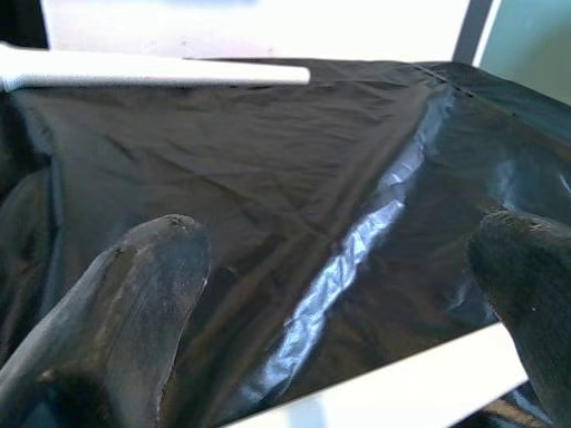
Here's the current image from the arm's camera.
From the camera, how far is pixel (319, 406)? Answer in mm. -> 166 mm
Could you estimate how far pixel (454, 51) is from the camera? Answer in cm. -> 94.8 cm
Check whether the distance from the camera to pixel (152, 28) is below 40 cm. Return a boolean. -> false
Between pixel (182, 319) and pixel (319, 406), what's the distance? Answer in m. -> 0.099 m
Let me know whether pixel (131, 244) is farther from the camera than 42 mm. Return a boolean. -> true
